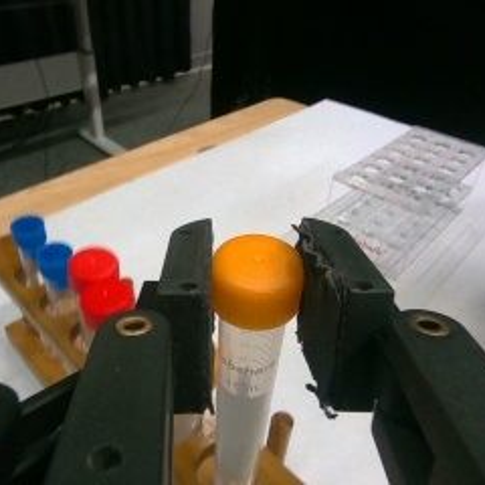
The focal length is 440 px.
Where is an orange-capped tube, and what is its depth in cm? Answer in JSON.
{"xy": [257, 267], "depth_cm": 8.7}
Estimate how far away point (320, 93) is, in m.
1.37
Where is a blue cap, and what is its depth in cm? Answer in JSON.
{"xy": [55, 253], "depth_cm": 20.3}
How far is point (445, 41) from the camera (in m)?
0.97
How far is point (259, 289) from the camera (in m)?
0.08
